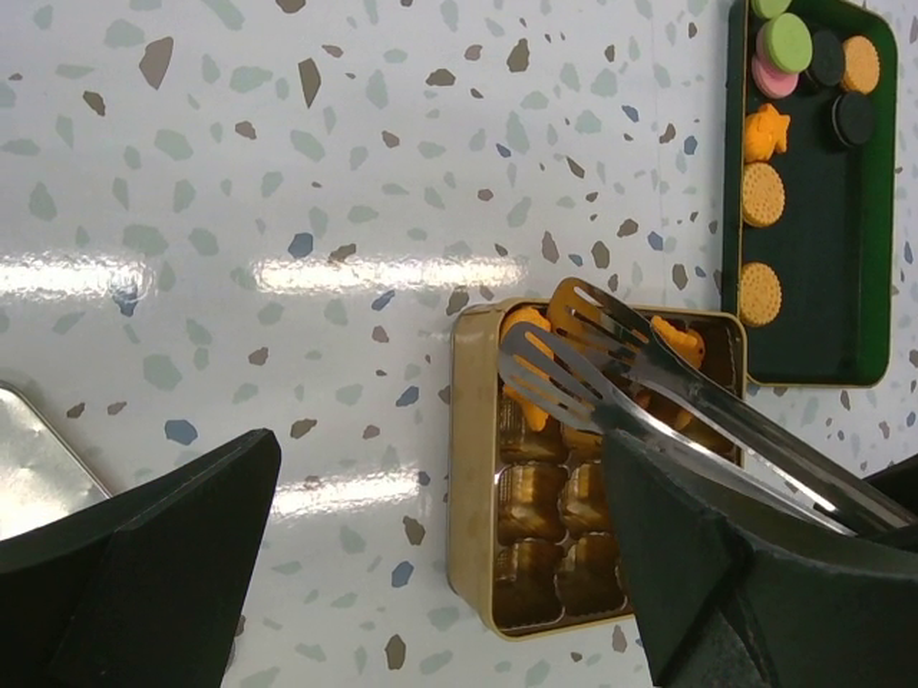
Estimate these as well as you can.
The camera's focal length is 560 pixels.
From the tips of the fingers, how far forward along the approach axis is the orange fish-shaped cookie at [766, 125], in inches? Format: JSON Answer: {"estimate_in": 12.7}
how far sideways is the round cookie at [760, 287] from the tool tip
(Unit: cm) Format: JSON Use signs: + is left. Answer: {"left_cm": -23.0}
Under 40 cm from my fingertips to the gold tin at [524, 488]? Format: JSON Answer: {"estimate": true}
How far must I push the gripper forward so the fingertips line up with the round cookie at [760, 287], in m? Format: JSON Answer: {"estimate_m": 0.231}
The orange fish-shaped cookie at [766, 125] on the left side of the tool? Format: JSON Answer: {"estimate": false}
